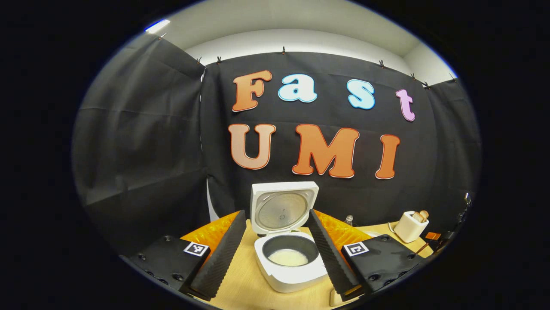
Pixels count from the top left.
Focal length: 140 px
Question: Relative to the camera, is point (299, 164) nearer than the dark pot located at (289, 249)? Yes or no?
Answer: no

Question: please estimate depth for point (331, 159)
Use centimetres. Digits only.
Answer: 71.0

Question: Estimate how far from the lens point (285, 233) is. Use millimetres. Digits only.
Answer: 480

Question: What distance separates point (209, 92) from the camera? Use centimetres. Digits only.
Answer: 85.9

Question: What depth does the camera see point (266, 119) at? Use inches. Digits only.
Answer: 30.7

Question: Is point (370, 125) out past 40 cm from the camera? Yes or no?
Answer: yes

